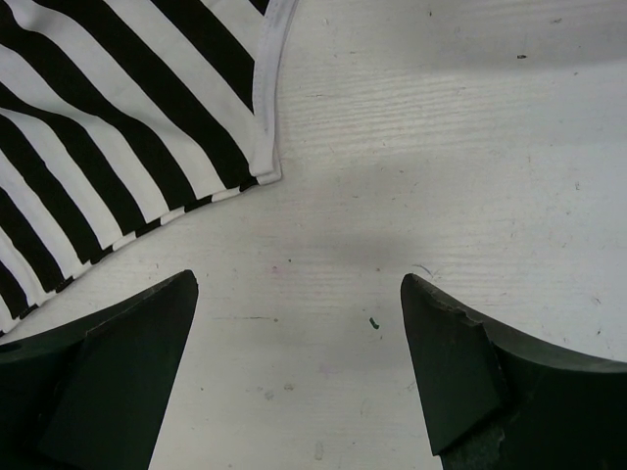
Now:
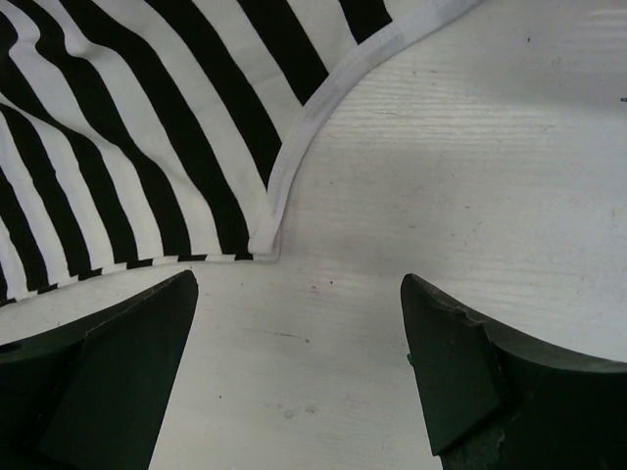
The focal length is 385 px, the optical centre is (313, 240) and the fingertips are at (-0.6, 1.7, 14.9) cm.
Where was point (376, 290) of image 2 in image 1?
[333, 262]
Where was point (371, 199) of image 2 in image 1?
[315, 177]
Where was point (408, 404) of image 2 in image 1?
[379, 368]
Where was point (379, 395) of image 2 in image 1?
[351, 362]
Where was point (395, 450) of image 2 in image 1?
[374, 413]
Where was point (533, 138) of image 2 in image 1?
[449, 101]
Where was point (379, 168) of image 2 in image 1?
[318, 147]
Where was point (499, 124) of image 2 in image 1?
[417, 92]
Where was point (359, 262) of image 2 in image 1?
[313, 238]
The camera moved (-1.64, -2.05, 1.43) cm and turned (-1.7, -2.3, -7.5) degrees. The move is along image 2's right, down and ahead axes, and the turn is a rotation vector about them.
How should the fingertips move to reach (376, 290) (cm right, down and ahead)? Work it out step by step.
Same point in image 1: (333, 262)
Lens distortion: small
With the camera's turn undone = (333, 262) rotated by (1.7, 2.3, 7.5) degrees = (346, 254)
Parallax in y = 254 - 290 = -36 px
Pixels from centre = 254 - 240 = 14 px
Depth = (focal length * move down - pixels from centre * move ahead) / parallax = (385 * (-2.05) - 14 * 1.43) / (-36) = (-789.25 - 20.02) / (-36) = -809.27 / (-36) = 22.5 cm
Right of the camera = (x - centre x) * depth / focal length = (376 - 313) * 22.5 / 385 = 3.7 cm
Down from the camera = (y - centre y) * depth / focal length = (290 - 240) * 22.5 / 385 = 2.9 cm
From the fingertips = (right, down, depth) - fingertips = (3.7, 2.9, 22.5) - (-0.6, 1.7, 14.9) = (4.3, 1.2, 7.6) cm
Between the fingers? no
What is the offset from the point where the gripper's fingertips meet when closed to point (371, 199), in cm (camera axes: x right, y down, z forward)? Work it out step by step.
Same point in image 1: (315, 177)
Lens distortion: small
With the camera's turn undone = (315, 177) rotated by (1.7, 2.3, 7.5) degrees = (339, 167)
Parallax in x = 339 - 371 = -32 px
Pixels from centre = 339 - 313 = 26 px
Depth = (focal length * move right - pixels from centre * move ahead) / parallax = (385 * (-1.64) - 26 * 1.43) / (-32) = (-631.4 - 37.18) / (-32) = -668.58 / (-32) = 20.9 cm
Right of the camera = (x - centre x) * depth / focal length = (371 - 313) * 20.9 / 385 = 3.1 cm
Down from the camera = (y - centre y) * depth / focal length = (199 - 240) * 20.9 / 385 = -2.2 cm
From the fingertips = (right, down, depth) - fingertips = (3.1, -2.2, 20.9) - (-0.6, 1.7, 14.9) = (3.7, -3.9, 6.0) cm
Between the fingers? no
